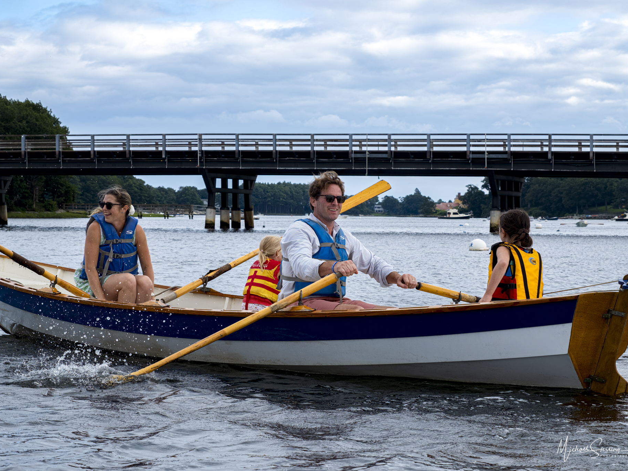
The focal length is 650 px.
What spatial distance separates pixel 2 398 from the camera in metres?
5.75

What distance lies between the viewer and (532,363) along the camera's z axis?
554 centimetres

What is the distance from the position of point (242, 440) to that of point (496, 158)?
114 ft

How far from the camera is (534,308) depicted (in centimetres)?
525

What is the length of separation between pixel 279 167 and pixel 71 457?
34.5 metres

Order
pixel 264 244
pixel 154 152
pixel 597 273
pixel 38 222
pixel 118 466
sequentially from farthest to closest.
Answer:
1. pixel 38 222
2. pixel 154 152
3. pixel 597 273
4. pixel 264 244
5. pixel 118 466

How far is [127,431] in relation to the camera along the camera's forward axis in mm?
4861

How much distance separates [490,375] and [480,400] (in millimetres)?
249

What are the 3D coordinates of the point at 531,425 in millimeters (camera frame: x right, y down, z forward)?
(1673, 1468, 5046)

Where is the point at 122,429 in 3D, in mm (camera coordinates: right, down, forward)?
(-1441, 1461, 4912)

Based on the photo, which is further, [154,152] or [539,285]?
[154,152]

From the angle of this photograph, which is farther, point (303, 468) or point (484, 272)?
point (484, 272)

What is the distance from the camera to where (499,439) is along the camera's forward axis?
4.75 meters

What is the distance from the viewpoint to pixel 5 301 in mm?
8553

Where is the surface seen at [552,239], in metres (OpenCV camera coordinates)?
(14.05, 0.26, 38.62)

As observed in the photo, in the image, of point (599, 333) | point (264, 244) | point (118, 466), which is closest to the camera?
point (118, 466)

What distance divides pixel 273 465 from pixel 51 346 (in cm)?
499

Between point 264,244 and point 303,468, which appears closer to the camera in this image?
point 303,468

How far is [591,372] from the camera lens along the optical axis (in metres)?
5.49

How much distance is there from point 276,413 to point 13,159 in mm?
40963

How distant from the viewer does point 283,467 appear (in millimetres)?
4191

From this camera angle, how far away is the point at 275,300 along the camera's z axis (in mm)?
7295

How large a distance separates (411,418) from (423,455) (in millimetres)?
873
